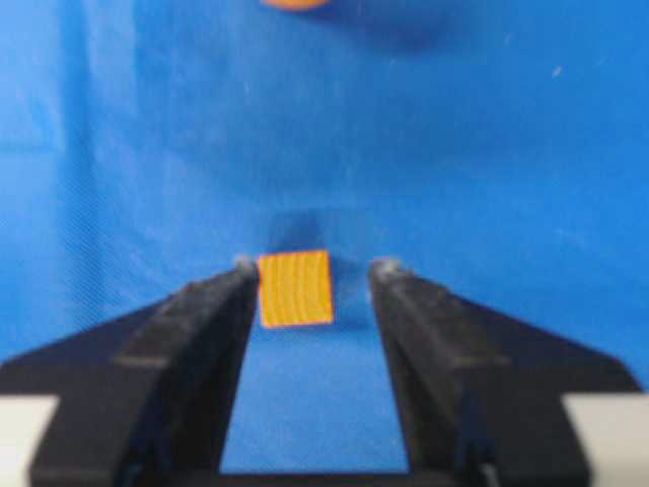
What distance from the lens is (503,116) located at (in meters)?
0.255

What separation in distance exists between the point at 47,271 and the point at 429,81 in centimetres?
16.5

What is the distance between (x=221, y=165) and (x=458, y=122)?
93mm

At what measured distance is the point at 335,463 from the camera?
25.3 cm

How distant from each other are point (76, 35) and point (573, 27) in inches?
7.63

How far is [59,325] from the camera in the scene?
25.3 centimetres

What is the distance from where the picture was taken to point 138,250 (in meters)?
0.254

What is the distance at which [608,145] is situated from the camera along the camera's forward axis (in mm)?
254

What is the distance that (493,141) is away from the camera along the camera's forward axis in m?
0.255

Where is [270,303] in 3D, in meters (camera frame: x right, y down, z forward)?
(-0.017, 0.018, 0.226)

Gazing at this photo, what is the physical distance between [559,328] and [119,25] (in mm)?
207

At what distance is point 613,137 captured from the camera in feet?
0.835

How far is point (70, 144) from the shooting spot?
0.840ft

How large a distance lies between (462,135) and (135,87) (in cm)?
12.9

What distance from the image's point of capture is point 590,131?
0.255 m

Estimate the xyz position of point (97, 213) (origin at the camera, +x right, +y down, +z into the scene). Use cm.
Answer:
(-8.6, -1.5, 25.5)

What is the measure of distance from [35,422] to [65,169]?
0.201m

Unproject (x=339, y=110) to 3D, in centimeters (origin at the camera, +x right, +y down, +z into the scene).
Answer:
(0.7, -5.5, 25.6)
